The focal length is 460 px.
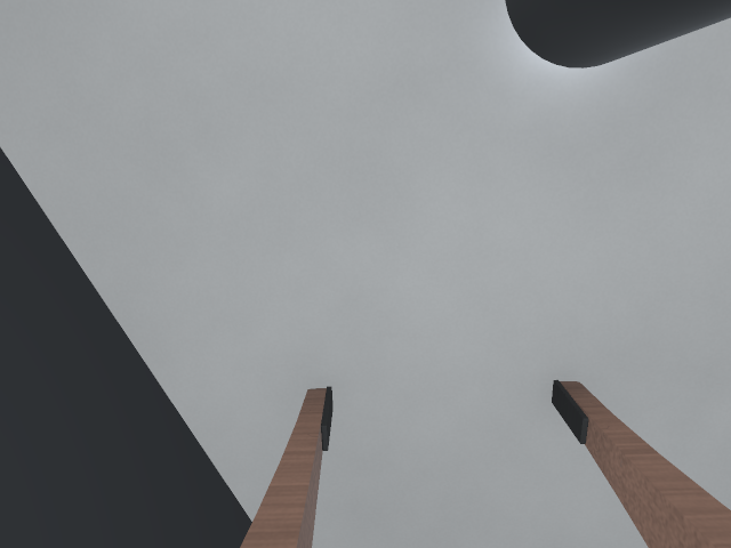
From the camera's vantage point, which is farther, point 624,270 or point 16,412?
point 16,412

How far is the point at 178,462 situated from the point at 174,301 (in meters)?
0.555

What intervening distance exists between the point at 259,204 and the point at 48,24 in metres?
0.065

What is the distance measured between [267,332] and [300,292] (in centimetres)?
1.6

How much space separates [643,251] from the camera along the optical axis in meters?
0.119

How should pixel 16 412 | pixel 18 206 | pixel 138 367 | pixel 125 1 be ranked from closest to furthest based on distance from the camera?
1. pixel 125 1
2. pixel 16 412
3. pixel 18 206
4. pixel 138 367

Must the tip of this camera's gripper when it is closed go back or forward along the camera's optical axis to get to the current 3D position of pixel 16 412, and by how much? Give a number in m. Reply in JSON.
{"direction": "forward", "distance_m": 0.298}

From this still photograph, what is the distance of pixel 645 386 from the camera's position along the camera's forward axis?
0.129 meters

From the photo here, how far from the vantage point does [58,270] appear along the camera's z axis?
1.787 ft

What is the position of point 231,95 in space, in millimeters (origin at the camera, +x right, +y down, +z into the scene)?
(-33, -44, 114)

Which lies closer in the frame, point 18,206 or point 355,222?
point 355,222

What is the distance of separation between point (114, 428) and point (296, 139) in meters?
0.530

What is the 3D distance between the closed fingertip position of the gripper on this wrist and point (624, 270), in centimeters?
5.8

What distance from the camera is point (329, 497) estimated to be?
14.5 centimetres

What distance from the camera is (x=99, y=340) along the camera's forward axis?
21.99 inches

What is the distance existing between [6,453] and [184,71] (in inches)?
17.62

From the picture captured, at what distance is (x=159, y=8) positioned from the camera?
0.109m

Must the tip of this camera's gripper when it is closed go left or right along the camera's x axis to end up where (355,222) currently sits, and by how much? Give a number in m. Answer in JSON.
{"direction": "left", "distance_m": 0.024}

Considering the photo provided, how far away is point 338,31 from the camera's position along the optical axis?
0.109 meters

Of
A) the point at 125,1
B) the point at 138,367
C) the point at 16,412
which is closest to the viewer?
the point at 125,1

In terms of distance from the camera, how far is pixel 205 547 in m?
0.578

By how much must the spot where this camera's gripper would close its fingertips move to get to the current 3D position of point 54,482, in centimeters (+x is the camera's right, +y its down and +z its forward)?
(-31.2, 16.1, 30.4)

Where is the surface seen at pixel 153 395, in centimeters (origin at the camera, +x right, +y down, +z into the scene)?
(-27.6, 15.8, 60.5)

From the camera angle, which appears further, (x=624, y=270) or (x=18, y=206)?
(x=18, y=206)

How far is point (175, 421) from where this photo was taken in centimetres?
62.3

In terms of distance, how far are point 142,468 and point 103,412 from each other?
80mm

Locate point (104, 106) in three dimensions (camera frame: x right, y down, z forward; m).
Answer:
(-0.065, -0.042, 0.116)
